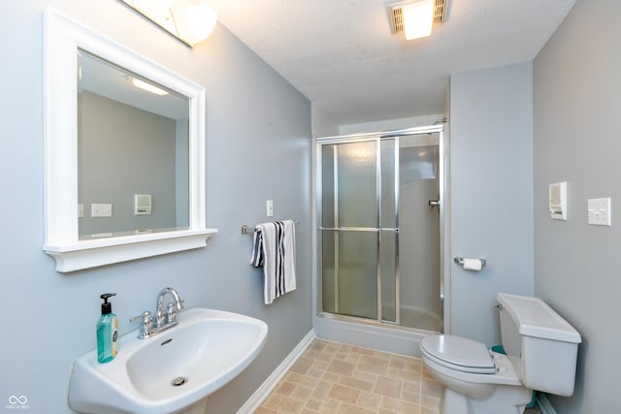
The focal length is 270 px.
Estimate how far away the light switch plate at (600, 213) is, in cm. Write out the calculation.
Opposite edges: (600, 197), (600, 225)
Actual size ≈ 11.8 cm
Size in pixels = 225 - 197 = 28 px
Distance from the camera = focal length * actual size / size in pixels = 270 * 11.8 / 28 = 113.8 cm
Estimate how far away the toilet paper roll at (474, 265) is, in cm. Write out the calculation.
Opposite edges: (463, 264), (483, 266)
Actual size ≈ 14.7 cm
Size in pixels = sqrt((483 - 463)^2 + (266 - 264)^2) = 20 px
Distance from the camera = focal length * actual size / size in pixels = 270 * 14.7 / 20 = 198.4 cm
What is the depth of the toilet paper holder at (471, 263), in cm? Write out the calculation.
Opposite edges: (453, 261), (486, 264)
Actual size ≈ 24.4 cm
Size in pixels = sqrt((486 - 453)^2 + (264 - 261)^2) = 33 px
Distance from the camera = focal length * actual size / size in pixels = 270 * 24.4 / 33 = 199.6 cm
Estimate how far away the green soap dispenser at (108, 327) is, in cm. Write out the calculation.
Opposite edges: (107, 293), (106, 362)
Actual size ≈ 22.6 cm
Size in pixels = sqrt((107 - 106)^2 + (362 - 293)^2) = 69 px
Distance from the camera = focal length * actual size / size in pixels = 270 * 22.6 / 69 = 88.4 cm
